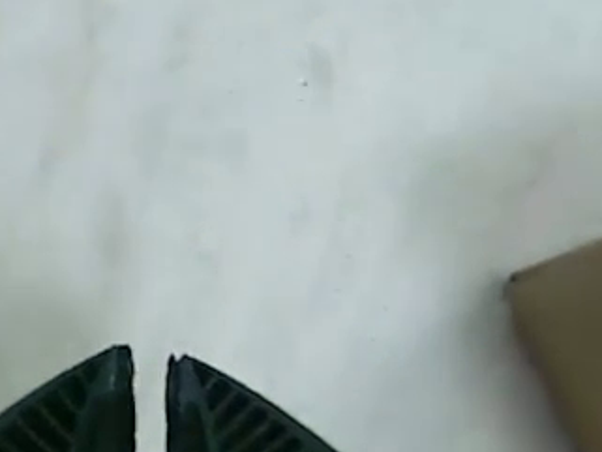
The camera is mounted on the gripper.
<question>Tell me the distance from the viewpoint to the spot at (x=40, y=334).
1) 322mm 2) 148mm</question>
<answer>2</answer>
<question>Tell me the distance from the viewpoint to the spot at (x=49, y=188).
1) 156mm 2) 336mm 3) 229mm</question>
<answer>1</answer>
<question>Tell me the distance from the viewpoint to the spot at (x=527, y=265).
1) 171mm 2) 50mm 3) 92mm</question>
<answer>1</answer>
<question>Tell me the distance from the viewpoint to the spot at (x=102, y=316).
1) 152mm 2) 46mm 3) 26mm 4) 84mm</question>
<answer>1</answer>
<question>Tell me the distance from the viewpoint to the spot at (x=511, y=359).
1) 105mm 2) 66mm 3) 166mm</question>
<answer>3</answer>
<question>Tell me the distance from the viewpoint to the spot at (x=252, y=344).
1) 156mm 2) 101mm 3) 367mm 4) 239mm</question>
<answer>1</answer>
